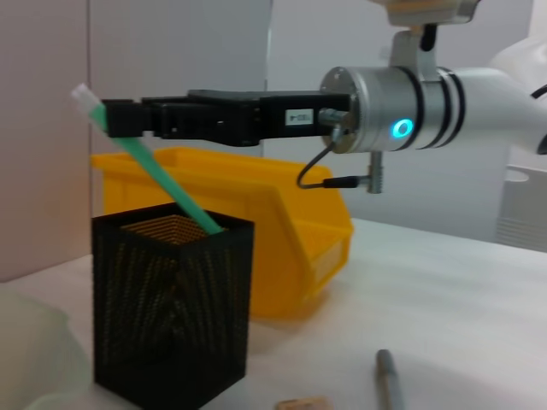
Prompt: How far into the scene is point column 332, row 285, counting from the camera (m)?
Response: 0.541

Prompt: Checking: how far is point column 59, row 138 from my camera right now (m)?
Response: 0.515

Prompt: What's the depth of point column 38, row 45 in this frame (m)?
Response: 0.478

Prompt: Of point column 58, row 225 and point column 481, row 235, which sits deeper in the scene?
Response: point column 481, row 235

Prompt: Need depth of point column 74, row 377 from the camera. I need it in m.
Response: 0.279

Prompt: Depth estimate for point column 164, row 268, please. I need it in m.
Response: 0.284

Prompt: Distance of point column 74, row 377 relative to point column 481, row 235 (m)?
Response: 0.749

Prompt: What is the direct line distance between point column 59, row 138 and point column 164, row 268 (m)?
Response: 0.293

